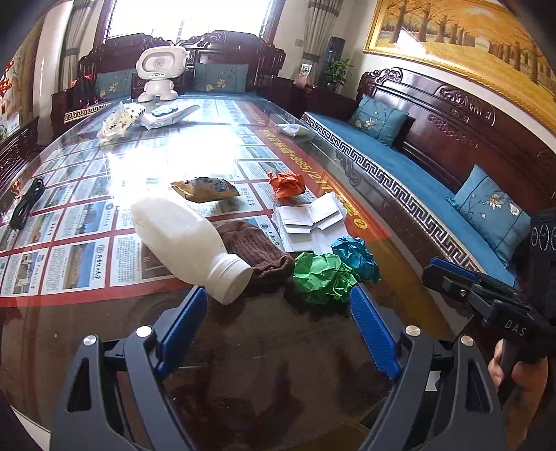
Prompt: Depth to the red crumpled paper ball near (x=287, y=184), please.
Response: It's about 30.0 cm away.

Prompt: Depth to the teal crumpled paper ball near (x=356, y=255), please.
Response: It's about 21.7 cm away.

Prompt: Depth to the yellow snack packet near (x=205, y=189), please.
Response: It's about 24.0 cm away.

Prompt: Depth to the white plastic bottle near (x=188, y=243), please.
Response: It's about 16.1 cm away.

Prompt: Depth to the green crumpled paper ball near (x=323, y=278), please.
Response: It's about 19.5 cm away.

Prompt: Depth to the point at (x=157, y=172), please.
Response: It's about 31.3 cm away.

